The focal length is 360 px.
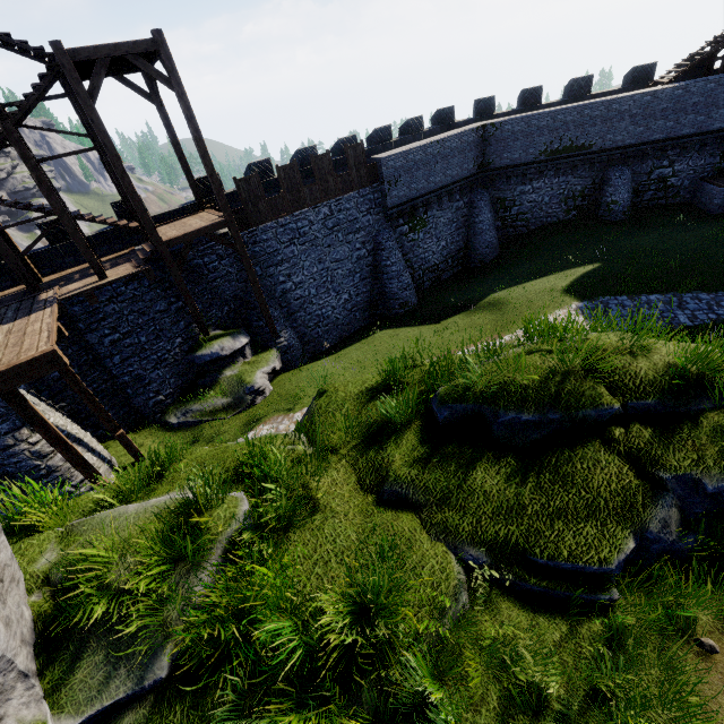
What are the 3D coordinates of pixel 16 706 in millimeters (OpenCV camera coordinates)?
(-3384, 3373, 3545)

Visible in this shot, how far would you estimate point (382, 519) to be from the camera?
17.0 feet

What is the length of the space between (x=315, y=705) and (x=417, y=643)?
1.25 meters

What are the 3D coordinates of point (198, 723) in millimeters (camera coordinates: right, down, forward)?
(-1708, 3777, 3783)

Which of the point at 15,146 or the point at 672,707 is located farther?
the point at 15,146

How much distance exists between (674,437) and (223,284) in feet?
56.5

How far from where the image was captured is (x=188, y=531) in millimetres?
4637

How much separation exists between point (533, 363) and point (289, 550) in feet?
14.9

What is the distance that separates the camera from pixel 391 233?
21.6 meters

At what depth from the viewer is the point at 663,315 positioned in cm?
1467

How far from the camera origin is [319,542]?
16.3ft

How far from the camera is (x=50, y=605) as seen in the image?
4.16 metres

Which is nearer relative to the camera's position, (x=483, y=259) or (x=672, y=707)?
(x=672, y=707)

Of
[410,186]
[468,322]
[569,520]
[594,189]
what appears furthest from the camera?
[594,189]

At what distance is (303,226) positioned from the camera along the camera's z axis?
731 inches

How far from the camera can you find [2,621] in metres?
3.63

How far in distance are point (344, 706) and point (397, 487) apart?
247 centimetres

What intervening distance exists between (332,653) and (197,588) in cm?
178

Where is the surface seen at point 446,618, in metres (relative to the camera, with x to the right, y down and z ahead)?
(0.97, 2.94, 4.15)

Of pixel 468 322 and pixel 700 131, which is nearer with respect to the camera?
pixel 468 322

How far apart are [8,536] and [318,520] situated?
187 inches

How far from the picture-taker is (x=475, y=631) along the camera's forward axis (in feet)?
13.9

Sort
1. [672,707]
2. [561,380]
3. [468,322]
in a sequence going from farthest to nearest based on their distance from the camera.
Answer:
1. [468,322]
2. [561,380]
3. [672,707]
